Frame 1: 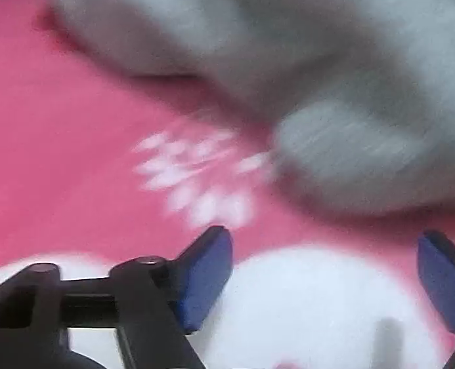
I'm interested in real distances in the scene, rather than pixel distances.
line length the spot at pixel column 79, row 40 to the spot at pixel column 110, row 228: 17 centimeters
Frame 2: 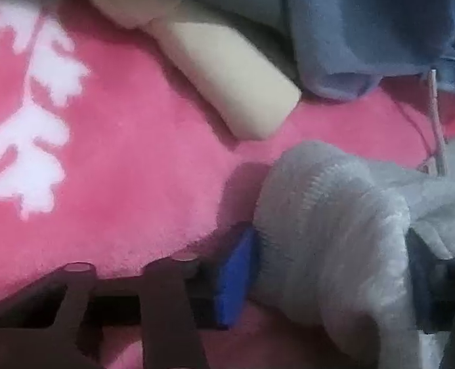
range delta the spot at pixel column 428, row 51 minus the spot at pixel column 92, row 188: 5 centimeters
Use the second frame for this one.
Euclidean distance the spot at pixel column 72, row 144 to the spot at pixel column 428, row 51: 15 centimeters
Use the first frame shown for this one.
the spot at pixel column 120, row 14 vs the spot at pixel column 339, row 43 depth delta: 6 centimeters
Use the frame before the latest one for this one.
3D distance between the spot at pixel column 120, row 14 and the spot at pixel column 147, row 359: 23 centimeters
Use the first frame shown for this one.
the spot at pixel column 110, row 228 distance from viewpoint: 21 centimeters
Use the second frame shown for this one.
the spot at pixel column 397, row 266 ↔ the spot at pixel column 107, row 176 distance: 8 centimeters
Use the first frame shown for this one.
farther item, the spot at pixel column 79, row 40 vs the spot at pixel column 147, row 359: the spot at pixel column 79, row 40
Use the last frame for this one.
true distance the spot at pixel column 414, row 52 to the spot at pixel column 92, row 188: 14 centimeters
